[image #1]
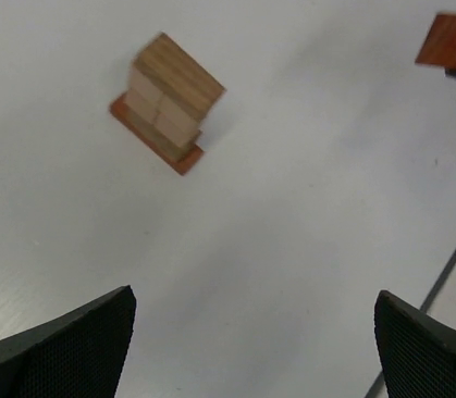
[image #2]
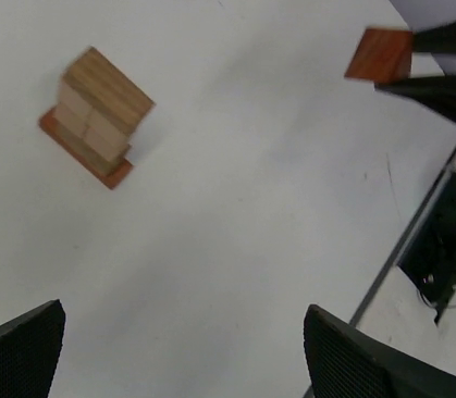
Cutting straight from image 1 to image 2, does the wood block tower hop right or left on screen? left
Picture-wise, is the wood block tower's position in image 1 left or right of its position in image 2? right
